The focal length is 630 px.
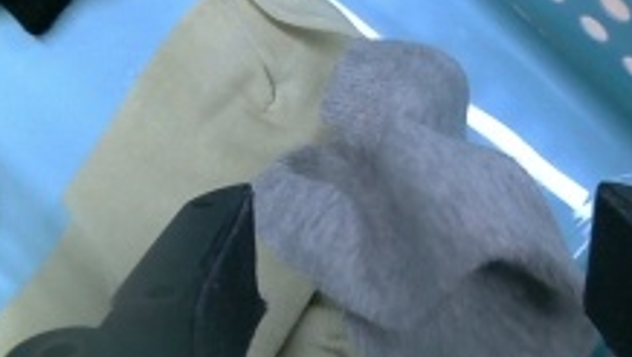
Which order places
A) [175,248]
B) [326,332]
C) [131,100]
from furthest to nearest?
1. [131,100]
2. [326,332]
3. [175,248]

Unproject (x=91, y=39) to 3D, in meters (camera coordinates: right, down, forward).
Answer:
(-0.068, -0.043, 0.199)

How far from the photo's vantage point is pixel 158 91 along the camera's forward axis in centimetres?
19.0

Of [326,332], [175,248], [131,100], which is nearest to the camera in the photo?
[175,248]

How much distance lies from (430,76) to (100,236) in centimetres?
10.6

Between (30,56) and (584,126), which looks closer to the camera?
(584,126)

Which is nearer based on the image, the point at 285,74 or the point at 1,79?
the point at 285,74

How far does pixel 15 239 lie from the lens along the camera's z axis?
20.0 cm

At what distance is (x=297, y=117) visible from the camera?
0.598ft

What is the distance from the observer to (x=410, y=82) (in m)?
0.132

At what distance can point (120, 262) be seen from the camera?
180 mm

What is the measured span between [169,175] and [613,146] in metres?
0.127

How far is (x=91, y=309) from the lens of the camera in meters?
0.190

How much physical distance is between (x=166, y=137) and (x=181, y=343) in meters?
0.125

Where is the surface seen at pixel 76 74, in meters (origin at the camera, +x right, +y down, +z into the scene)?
(-0.073, -0.032, 0.200)

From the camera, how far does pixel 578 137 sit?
0.174 m

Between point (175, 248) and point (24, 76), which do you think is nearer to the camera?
point (175, 248)

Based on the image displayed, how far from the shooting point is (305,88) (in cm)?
18.3

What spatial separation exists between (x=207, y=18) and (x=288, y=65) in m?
0.028

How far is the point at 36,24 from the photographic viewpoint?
0.200 metres

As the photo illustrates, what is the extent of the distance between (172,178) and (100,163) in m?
0.023

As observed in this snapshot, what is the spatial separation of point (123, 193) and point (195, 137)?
0.086 ft

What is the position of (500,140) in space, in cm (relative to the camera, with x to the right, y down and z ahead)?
(5.3, -1.1, 17.8)
